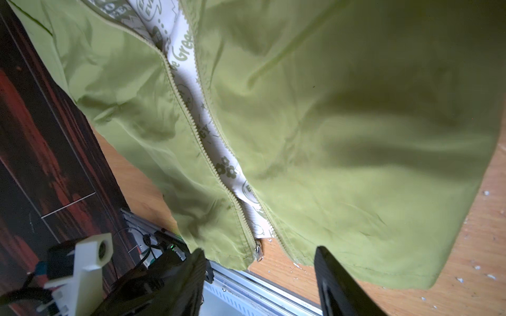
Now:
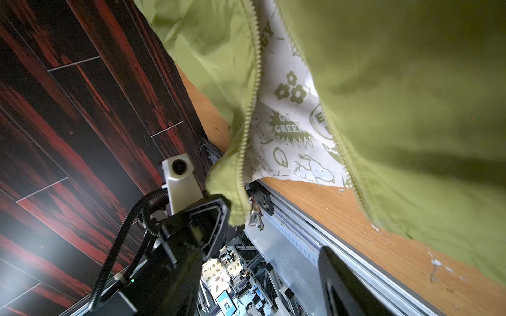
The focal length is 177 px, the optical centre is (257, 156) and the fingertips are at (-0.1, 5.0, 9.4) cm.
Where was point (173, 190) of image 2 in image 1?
[84, 284]
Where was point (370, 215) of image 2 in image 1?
[291, 255]
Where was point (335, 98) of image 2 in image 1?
[256, 181]
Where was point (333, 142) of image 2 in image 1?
[259, 205]
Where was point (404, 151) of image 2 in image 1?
[296, 210]
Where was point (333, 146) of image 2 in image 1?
[260, 208]
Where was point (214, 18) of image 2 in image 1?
[158, 116]
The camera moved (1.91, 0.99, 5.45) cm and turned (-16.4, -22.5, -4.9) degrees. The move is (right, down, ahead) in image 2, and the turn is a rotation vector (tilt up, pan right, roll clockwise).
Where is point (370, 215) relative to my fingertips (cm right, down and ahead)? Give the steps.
In image 1: (291, 255)
Lens distortion: small
With the camera's turn undone = (291, 255) rotated by (16.4, 22.5, 4.9) degrees = (357, 211)
Disparity in x = 357 - 370 = -13 px
Pixels from centre = 357 - 257 = 100 px
Depth = (focal length * move right - pixels from centre * move ahead) / disparity = (177 * 1.91 - 100 * 5.45) / (-13) = (338.07 - 545) / (-13) = -206.93 / (-13) = 15.9 cm
Right of the camera: about 10.1 cm
Down from the camera: about 5.0 cm
Offset = (right, down, depth) - fingertips = (10.1, 5.0, 15.9) - (-0.1, 5.0, 9.4) = (10.2, 0.0, 6.5) cm
Would closing now pinch that exact spot? no
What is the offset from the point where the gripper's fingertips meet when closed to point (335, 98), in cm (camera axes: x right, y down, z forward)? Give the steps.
In image 1: (256, 181)
Lens distortion: small, but non-square pixels can throw off triangulation
Estimated depth: about 10.7 cm
Right of the camera: about 4.7 cm
Down from the camera: about -3.3 cm
Offset = (right, down, depth) - fingertips = (4.7, -3.3, 10.7) - (-0.1, 5.0, 9.4) = (4.8, -8.3, 1.3) cm
Would closing now pinch that exact spot? no
